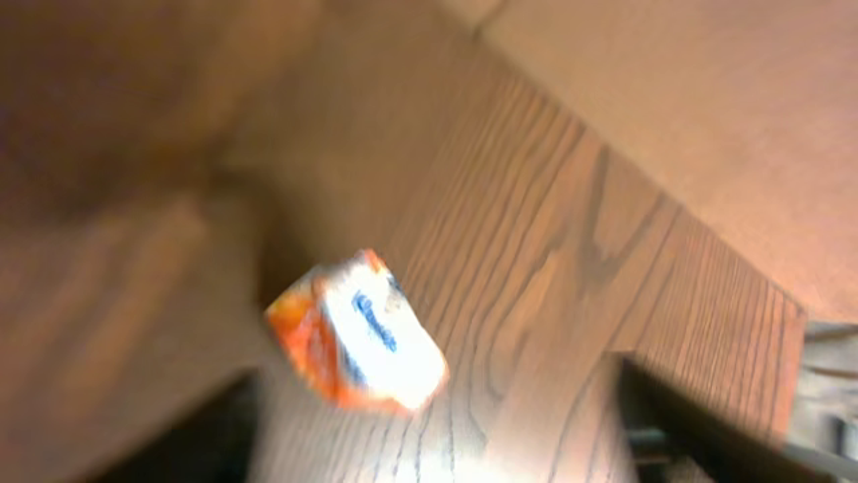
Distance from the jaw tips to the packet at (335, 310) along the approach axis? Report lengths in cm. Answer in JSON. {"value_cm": 7.1}
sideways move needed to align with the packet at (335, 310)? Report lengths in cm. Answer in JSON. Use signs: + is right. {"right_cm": -3.5}
